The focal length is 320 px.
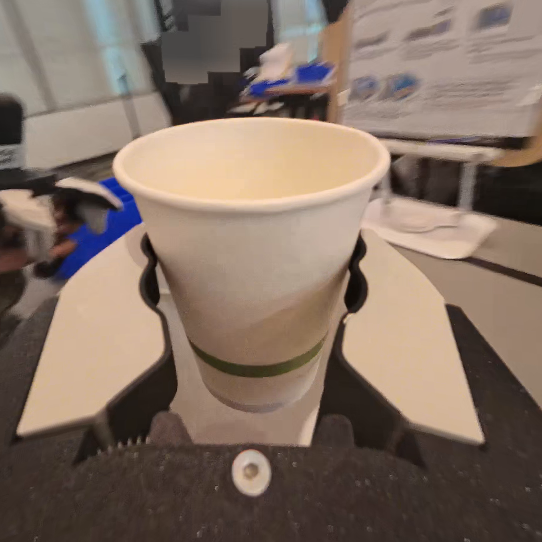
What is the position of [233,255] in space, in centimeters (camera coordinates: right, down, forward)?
(-1.0, -0.5, 8.5)

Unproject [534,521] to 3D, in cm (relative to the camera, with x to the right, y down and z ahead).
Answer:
(3.9, 3.7, 5.3)

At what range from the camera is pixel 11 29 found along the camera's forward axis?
354.0 centimetres

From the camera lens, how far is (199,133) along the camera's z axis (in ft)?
0.426

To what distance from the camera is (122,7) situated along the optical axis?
4.197 meters

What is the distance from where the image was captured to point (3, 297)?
39.3 centimetres

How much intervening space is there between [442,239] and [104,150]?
5.299 meters

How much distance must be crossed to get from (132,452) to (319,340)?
0.087 metres

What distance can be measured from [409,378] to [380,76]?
56.6cm

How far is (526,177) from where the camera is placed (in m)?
1.145

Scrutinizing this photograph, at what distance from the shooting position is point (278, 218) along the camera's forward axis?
0.256 feet

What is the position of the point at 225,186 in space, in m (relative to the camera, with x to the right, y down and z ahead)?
(-0.022, -0.039, 0.144)

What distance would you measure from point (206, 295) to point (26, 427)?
5.3 centimetres

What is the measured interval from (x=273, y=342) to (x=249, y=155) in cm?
8.3

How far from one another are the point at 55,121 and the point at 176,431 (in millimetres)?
5452

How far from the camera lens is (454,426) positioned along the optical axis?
6.4 cm

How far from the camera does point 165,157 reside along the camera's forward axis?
4.69 inches

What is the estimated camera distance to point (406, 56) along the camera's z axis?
471 mm
